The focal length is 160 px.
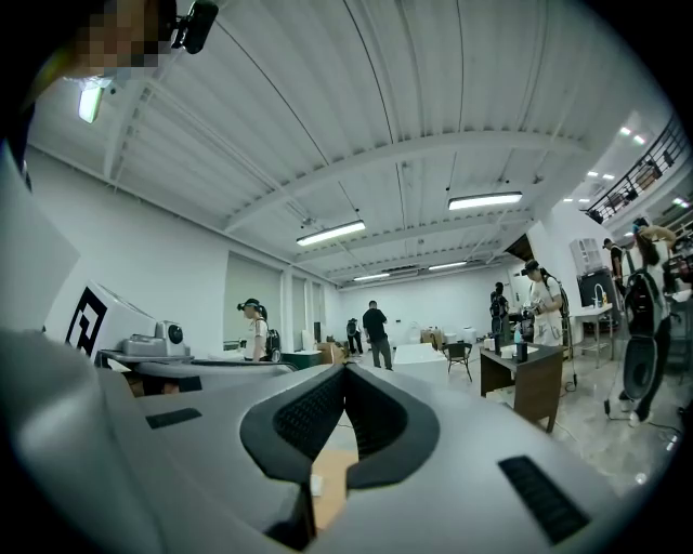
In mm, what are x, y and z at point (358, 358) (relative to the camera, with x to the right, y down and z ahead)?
(348, 2351, 4607)

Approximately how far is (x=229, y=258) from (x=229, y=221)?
2.223ft

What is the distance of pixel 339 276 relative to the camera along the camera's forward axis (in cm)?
485.8

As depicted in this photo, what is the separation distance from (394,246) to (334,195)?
2210 mm

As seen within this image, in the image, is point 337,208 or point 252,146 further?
point 337,208

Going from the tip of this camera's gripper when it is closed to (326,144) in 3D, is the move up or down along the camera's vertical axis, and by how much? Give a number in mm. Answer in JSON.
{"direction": "up", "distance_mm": 1425}

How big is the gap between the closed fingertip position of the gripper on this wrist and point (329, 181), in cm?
189.6

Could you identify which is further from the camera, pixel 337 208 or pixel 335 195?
pixel 337 208

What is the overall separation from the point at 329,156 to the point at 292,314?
3.521 meters

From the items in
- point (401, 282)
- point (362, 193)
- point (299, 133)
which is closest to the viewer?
point (299, 133)

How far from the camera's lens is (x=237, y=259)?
8.769 ft

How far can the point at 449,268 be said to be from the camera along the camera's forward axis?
459.4cm

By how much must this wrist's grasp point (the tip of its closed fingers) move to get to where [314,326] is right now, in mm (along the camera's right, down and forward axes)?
(-954, 1289, 4519)

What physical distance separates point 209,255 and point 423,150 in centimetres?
314.1

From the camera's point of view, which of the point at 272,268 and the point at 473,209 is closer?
the point at 473,209

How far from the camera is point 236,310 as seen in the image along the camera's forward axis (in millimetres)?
2521

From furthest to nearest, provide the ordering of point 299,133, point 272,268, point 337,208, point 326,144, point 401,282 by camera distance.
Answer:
point 401,282
point 272,268
point 337,208
point 326,144
point 299,133

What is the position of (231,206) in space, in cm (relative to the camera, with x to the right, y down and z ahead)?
(-168.9, -108.5, 195.0)

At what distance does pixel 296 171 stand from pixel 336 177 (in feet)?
1.658

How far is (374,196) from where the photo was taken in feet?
7.080

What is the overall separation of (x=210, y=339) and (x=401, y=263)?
467.0 cm

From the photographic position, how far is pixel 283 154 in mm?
1385

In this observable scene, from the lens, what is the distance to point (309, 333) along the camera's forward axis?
426.8 cm

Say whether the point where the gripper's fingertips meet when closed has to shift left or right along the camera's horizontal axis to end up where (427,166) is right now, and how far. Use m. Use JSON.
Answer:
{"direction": "right", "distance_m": 0.970}

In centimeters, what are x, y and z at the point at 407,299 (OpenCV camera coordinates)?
(192.7, 59.6, 500.3)

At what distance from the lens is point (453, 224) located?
2.765 meters

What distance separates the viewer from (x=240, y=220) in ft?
6.624
